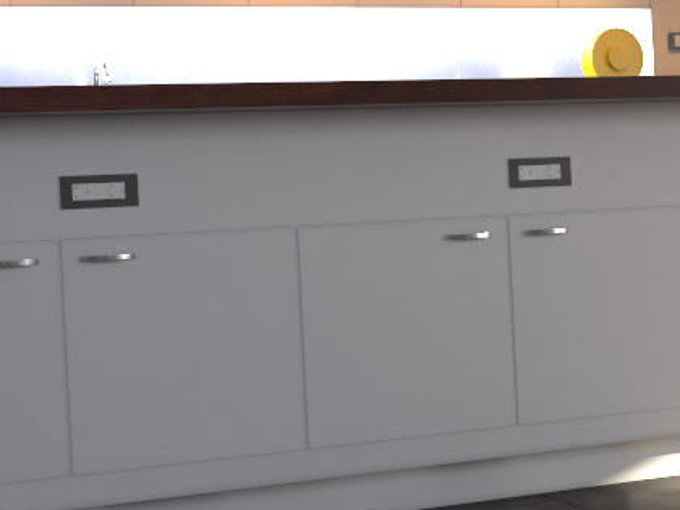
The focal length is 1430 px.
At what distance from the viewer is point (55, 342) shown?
2.90 m

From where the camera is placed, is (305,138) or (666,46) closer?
(305,138)

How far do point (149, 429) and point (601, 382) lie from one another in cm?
109

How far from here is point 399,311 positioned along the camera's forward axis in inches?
126

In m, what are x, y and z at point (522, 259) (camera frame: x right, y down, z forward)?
(0.42, 0.01, 3.31)

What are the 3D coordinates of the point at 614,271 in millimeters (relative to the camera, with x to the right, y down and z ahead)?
(647, 38, 3406)

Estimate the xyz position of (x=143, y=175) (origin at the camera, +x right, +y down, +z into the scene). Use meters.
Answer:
(-0.41, -0.17, 2.97)

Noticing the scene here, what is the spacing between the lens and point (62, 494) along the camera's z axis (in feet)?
9.56

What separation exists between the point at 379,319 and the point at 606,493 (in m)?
0.70

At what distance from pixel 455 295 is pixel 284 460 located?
0.54m

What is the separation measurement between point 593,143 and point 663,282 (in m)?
0.38

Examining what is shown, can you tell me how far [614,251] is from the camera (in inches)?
134

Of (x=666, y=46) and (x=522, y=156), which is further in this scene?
(x=666, y=46)

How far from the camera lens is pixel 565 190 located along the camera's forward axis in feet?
11.0

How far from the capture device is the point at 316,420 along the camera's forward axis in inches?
123

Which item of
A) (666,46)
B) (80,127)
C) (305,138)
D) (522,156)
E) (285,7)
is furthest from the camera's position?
(666,46)

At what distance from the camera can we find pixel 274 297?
308 cm

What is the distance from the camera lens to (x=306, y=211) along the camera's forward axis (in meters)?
3.11

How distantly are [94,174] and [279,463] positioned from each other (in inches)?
29.1

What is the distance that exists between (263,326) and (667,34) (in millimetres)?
4094

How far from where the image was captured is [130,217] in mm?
2959

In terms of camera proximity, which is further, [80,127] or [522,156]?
[522,156]

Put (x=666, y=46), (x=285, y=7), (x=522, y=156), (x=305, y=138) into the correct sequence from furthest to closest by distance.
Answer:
(x=666, y=46)
(x=285, y=7)
(x=522, y=156)
(x=305, y=138)
